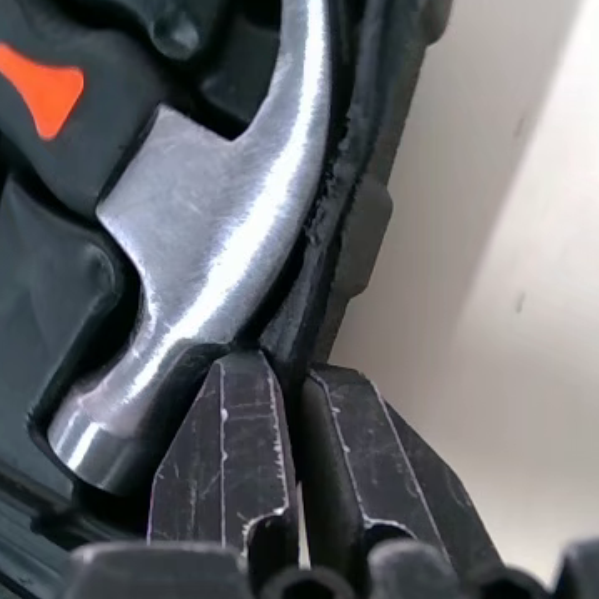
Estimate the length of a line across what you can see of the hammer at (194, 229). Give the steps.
Real size ≈ 8.1 cm
Opposite edges: (55, 453), (330, 14)
Apparent size = √((330 - 55)² + (453 - 14)²) = 518 px
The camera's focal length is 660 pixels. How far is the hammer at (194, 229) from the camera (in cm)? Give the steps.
Depth = focal length × real size / apparent size = 660 × 8.1 / 518 = 10.3 cm
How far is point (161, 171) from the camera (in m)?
0.105
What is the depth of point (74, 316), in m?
0.110
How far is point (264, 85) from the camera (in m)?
0.104
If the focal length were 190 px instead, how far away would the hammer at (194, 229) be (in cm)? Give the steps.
Depth = focal length × real size / apparent size = 190 × 8.1 / 518 = 3.0 cm
